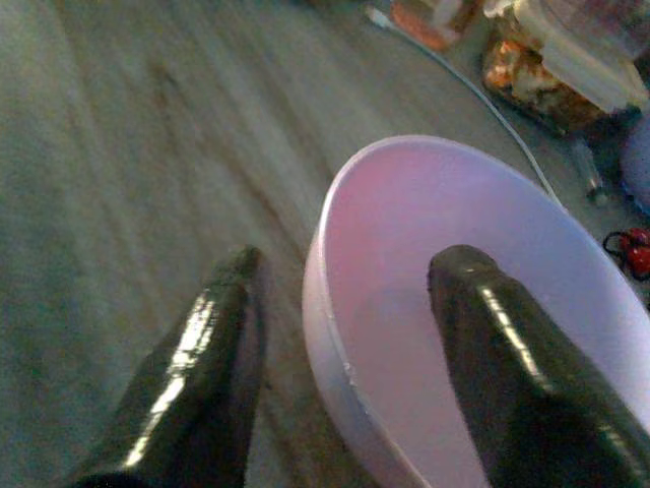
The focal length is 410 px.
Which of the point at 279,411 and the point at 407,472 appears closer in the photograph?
the point at 407,472

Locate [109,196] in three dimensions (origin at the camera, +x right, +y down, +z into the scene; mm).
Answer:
(-81, -16, 153)

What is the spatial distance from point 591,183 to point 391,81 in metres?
0.193

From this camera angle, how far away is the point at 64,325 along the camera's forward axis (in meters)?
0.122

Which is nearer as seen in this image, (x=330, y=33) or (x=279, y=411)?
(x=279, y=411)

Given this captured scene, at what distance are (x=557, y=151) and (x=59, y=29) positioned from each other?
37.5cm

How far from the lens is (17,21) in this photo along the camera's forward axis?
0.603ft

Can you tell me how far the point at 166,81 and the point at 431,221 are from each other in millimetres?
145

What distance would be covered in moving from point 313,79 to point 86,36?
0.125 meters

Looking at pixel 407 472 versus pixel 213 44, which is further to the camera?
pixel 213 44

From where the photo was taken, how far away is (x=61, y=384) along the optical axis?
0.113 m

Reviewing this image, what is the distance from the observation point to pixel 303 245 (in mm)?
179

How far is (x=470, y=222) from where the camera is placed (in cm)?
16.7

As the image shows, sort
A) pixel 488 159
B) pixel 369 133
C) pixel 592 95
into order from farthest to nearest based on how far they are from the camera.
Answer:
pixel 592 95, pixel 369 133, pixel 488 159

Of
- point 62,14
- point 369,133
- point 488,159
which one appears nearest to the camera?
point 488,159

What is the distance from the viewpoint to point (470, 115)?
0.337 meters

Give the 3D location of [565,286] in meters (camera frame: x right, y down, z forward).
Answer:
(0.095, 0.019, 0.162)

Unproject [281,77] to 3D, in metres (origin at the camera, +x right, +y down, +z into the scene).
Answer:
(-0.026, -0.097, 0.247)

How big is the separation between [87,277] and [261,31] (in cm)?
20.4

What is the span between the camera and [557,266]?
0.163 metres

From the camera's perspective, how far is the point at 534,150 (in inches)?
13.71

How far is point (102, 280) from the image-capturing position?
13.4 centimetres

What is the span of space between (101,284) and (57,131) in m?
0.070
